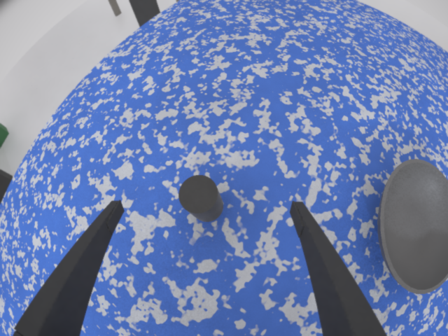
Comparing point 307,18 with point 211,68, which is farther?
point 307,18

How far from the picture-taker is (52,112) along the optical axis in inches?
45.69

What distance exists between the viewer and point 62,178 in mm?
166

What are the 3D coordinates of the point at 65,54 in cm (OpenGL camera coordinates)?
(-170.7, 122.5, -155.5)

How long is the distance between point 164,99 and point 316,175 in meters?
0.150

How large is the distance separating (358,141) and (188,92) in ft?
0.526

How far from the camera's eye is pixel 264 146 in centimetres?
15.7

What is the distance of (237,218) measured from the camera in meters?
0.138

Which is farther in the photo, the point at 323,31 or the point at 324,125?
the point at 323,31

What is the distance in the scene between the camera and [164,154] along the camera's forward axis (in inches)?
6.43

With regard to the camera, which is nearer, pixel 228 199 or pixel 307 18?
pixel 228 199

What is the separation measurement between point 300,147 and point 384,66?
0.188 m

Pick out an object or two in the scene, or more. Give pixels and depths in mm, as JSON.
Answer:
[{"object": "cap", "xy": [201, 198], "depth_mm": 114}, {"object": "bowl", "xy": [415, 226], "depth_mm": 113}]

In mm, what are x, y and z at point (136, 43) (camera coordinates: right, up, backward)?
(-125, 177, -243)

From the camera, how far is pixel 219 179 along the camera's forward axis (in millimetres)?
150

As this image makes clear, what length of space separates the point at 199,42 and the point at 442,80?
375 millimetres

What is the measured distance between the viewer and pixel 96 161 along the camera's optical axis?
0.168 m

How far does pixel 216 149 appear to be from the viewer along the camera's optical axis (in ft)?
0.525
